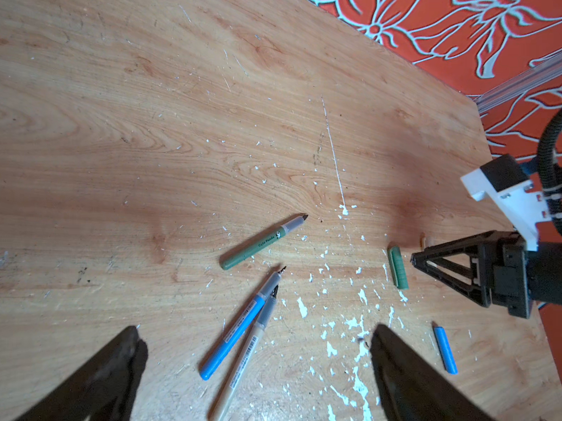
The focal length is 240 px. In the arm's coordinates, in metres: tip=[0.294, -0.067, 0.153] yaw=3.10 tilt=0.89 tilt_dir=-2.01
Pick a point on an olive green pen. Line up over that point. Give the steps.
Olive green pen: at (285, 228)
Spot straight below the gripper: (185, 311)
Error right in the picture: about 0.102 m
Error up in the picture: about 0.078 m
Picture right, in the arm's axes = (cos(yaw), sin(yaw)) = (cos(3.10), sin(3.10)) = (-0.999, 0.042)
Picture up, in the arm's axes = (-sin(yaw), cos(yaw)) = (-0.042, -0.999)
Move = error right * picture right + error up * picture up = 0.102 * (-0.999, 0.042) + 0.078 * (-0.042, -0.999) = (-0.105, -0.074) m
Target = tip + move = (0.294, -0.067) + (-0.105, -0.074) = (0.189, -0.141) m
Length of the move = sqrt((-0.105)^2 + (-0.074)^2) = 0.128 m
Lined up already (within 0.02 m)? 0.128 >= 0.02, so no
